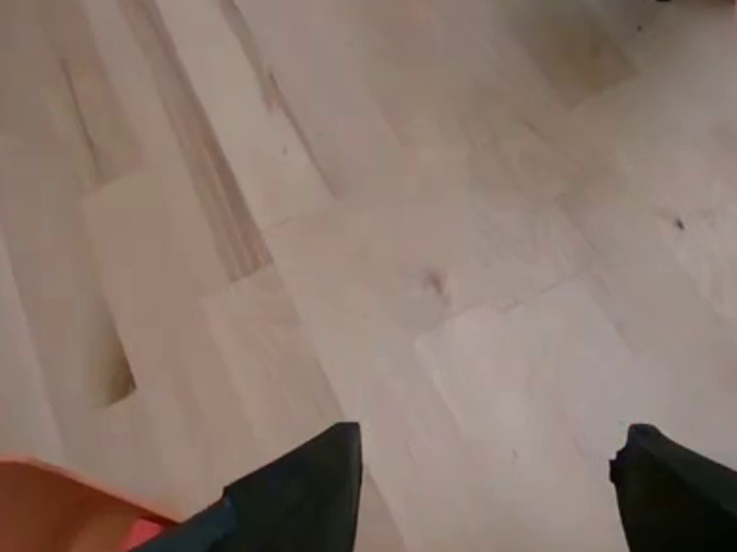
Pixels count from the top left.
To center the orange tray at 10,503 on the tool axis, the gripper moves 19.2 cm to the left and 9.9 cm down.
